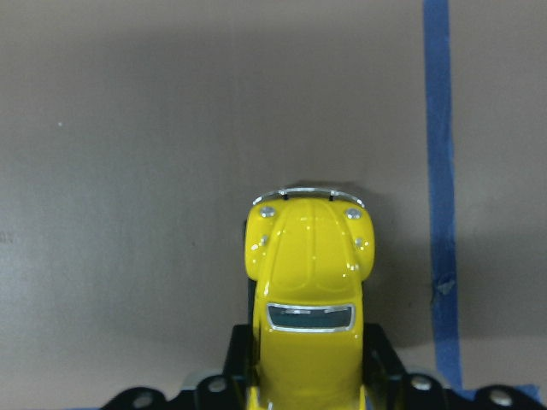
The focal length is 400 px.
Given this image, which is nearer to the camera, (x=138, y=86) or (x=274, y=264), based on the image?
(x=274, y=264)

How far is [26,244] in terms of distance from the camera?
165 millimetres

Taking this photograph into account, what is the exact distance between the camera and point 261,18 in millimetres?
155

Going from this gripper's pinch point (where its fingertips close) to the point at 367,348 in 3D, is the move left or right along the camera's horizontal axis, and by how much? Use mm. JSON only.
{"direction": "right", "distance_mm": 20}

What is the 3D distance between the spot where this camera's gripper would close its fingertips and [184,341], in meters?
0.05

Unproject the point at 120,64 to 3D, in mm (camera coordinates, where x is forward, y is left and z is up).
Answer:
(158, 62, 57)

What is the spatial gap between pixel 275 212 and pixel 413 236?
0.06 m

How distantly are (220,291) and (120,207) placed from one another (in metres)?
0.05

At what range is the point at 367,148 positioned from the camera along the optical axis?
15.9cm

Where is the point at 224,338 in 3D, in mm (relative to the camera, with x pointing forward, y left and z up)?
(167, 22, -56)

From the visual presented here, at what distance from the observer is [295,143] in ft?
0.52

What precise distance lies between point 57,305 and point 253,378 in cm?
9.2

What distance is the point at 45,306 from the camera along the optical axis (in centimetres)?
16.7

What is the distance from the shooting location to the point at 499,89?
0.515 ft

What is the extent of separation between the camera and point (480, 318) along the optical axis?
0.541ft

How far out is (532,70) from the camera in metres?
0.16

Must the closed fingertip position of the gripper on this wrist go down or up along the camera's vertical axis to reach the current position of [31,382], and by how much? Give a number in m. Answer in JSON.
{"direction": "down", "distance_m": 0.018}

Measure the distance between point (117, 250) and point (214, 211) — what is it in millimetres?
44

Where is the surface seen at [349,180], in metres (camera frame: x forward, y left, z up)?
(0.161, -0.030, 0.011)

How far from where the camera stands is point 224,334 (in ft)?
0.55

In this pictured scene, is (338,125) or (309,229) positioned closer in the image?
(309,229)

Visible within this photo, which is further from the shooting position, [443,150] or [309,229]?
[443,150]

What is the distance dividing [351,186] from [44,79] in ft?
0.43

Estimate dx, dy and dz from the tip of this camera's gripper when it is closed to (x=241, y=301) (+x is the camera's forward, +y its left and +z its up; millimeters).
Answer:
(6, 27, 18)
